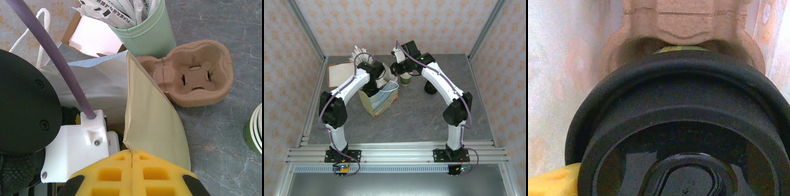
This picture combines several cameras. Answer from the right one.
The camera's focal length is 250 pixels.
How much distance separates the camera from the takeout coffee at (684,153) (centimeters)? 7.4
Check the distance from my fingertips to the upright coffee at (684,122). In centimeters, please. 3.3
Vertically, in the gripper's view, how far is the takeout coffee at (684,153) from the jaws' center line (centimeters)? up 2.1
